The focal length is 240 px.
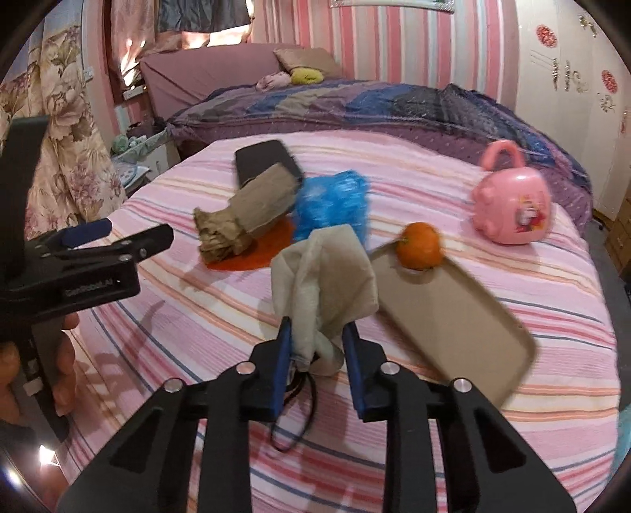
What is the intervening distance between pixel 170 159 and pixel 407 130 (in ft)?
4.23

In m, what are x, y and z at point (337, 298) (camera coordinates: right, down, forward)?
(0.011, 0.021, 0.128)

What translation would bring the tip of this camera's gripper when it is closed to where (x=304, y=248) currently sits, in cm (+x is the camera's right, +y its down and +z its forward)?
(-0.8, -4.2, 0.4)

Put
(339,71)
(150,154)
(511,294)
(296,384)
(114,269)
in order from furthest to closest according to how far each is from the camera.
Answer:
1. (339,71)
2. (150,154)
3. (511,294)
4. (296,384)
5. (114,269)

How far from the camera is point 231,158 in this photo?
14.48 inches

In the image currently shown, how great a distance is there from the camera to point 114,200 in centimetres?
41.9

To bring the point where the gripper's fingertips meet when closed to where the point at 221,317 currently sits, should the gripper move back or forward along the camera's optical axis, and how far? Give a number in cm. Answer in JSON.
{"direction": "forward", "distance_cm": 3.1}

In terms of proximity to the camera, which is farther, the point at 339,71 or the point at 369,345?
the point at 339,71

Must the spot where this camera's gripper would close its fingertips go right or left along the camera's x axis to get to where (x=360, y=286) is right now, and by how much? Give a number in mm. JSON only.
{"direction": "right", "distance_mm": 22}

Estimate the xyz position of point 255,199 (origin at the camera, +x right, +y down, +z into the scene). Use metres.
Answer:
(-0.047, -0.046, 0.182)

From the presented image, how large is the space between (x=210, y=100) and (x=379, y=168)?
5.048ft

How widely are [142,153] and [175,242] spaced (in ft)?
4.01

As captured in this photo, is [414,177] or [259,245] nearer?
[259,245]

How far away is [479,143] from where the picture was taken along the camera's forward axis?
21.86 inches

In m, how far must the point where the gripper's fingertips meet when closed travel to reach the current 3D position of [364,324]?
0.04

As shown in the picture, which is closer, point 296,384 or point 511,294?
point 296,384

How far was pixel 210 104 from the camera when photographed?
110.3 cm

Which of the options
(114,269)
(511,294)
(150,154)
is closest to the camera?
(114,269)

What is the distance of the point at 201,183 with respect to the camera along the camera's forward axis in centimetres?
31.8

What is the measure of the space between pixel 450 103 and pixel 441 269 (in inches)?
38.56

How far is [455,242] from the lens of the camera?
0.650 feet

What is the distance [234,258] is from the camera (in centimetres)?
20.0

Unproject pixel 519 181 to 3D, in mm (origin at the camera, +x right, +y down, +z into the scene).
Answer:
(183, -70, 154)

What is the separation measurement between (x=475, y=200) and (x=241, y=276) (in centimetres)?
23.0

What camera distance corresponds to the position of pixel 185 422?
53 millimetres

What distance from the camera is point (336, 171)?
29.2 cm

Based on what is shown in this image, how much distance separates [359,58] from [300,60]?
686 mm
